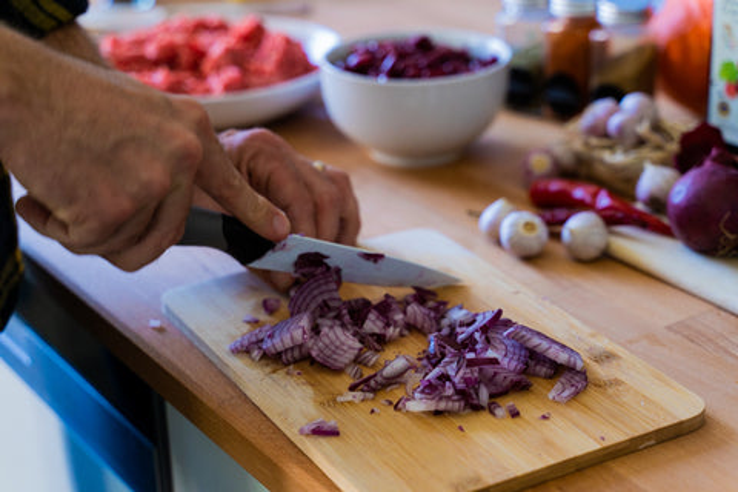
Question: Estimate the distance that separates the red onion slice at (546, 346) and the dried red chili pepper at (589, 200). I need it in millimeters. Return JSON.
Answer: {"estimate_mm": 223}

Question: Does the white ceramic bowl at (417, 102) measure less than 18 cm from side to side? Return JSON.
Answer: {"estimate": true}

